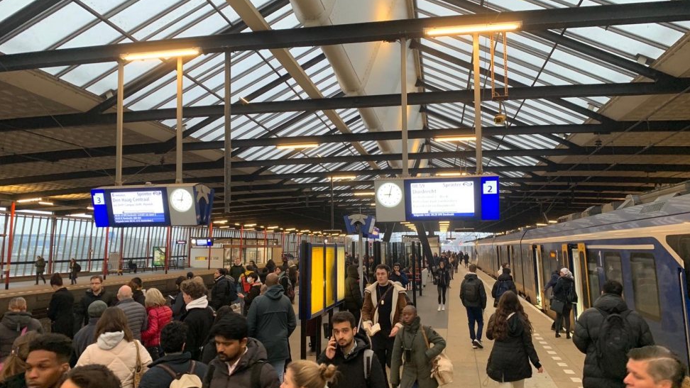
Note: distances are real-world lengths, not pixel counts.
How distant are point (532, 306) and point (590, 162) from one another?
1001 centimetres

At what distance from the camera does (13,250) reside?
35412 millimetres

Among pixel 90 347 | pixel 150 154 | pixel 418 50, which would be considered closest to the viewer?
pixel 90 347

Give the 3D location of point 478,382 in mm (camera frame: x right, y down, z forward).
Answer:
(2168, 3061, 7896)

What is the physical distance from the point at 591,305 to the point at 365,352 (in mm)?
8618

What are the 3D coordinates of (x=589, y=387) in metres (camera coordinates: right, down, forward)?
(2.50, 1.98, 4.99)

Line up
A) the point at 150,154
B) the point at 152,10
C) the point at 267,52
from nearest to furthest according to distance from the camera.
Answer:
the point at 152,10 < the point at 267,52 < the point at 150,154

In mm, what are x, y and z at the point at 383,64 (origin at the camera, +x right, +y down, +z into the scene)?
(1236, -4133, 15596)

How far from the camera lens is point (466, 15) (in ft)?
25.9

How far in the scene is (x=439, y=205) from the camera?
7815 millimetres

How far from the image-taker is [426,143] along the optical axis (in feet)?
99.3

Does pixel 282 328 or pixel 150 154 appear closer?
pixel 282 328

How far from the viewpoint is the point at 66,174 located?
2322cm

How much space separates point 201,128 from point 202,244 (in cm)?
2801

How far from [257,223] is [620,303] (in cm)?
5019

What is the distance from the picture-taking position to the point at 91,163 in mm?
21595

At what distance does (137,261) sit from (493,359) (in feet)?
147

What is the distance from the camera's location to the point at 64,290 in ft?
29.2

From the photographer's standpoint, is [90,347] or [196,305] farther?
[196,305]

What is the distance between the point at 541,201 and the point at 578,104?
2429 centimetres

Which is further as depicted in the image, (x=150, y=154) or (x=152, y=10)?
(x=150, y=154)

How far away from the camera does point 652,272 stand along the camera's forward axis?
285 inches

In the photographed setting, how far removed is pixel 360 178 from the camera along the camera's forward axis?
123ft
